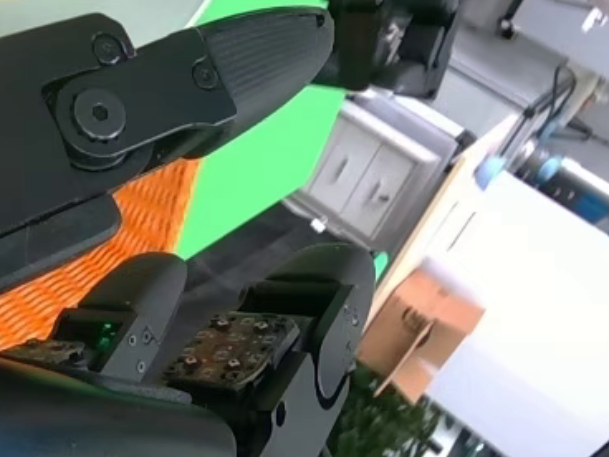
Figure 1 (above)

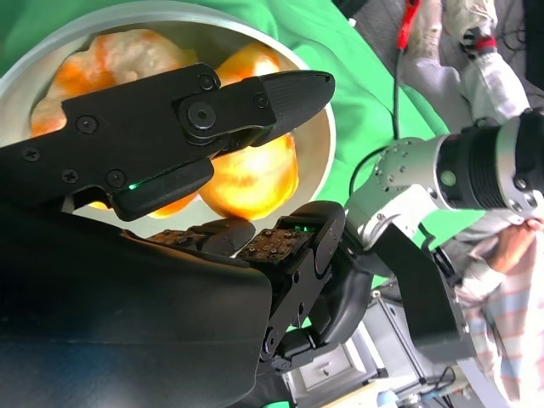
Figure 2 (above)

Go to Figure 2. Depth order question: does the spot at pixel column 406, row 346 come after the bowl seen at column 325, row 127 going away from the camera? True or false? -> true
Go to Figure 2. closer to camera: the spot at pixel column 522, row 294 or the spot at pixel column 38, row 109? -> the spot at pixel column 38, row 109
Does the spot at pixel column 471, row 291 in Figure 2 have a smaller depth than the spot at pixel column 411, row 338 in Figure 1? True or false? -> true
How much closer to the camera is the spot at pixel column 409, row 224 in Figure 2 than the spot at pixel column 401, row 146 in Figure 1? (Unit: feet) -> 6.4 ft
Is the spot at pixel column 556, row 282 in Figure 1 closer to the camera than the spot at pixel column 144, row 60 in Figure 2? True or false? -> false
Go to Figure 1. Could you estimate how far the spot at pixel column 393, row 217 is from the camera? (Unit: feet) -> 7.6 ft
